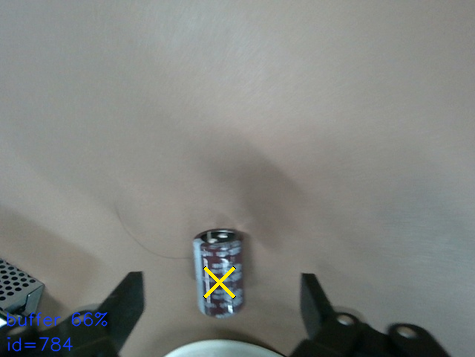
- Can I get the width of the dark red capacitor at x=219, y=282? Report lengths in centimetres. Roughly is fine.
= 3
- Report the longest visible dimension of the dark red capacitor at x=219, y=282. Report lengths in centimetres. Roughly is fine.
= 5
